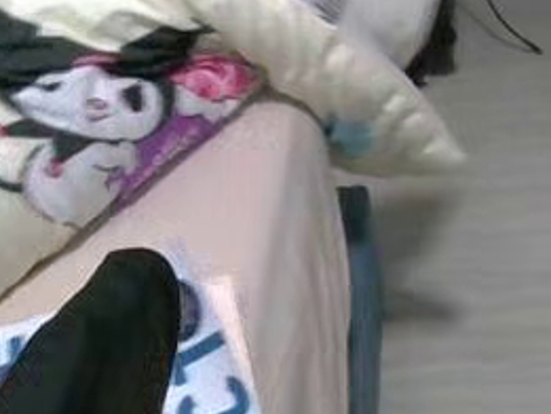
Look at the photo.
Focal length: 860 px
How far into the scene is point [256, 64], counting from the camera? Report lengths in meters. 0.653 metres
Would point [205, 383] be more than 0.3 metres from the camera in this shot? Yes or no? yes
the depth at point [473, 355]? Report lengths in meters. 0.938 metres
From the camera, how far is point [1, 235]? Report lengths in meters. 0.525 metres
distance from camera to point [395, 26]? Report lengths in meters. 0.716 metres
